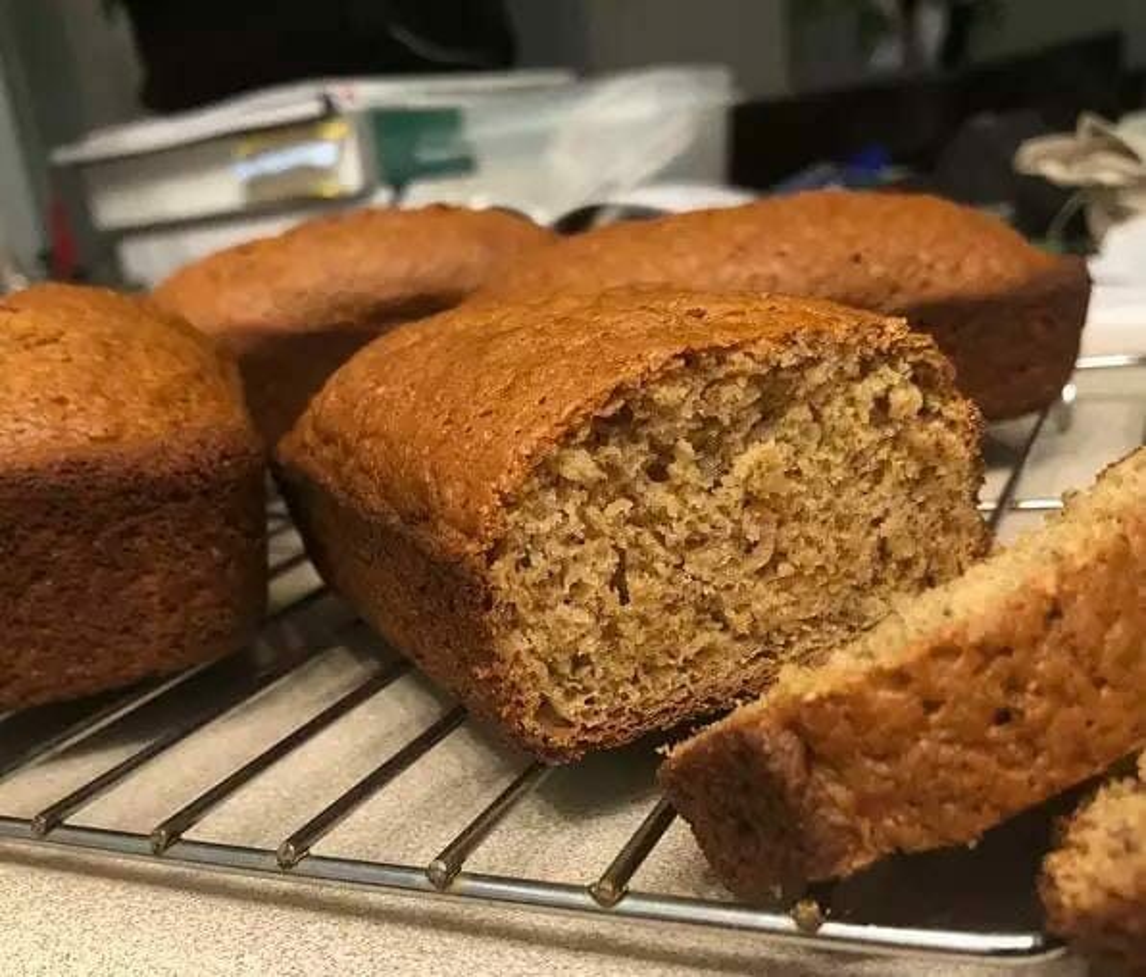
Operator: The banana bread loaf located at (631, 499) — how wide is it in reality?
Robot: roughly 0.067 m
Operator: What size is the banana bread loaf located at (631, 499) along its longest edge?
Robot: roughly 0.105 m
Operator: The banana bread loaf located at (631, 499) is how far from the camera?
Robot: roughly 0.325 m
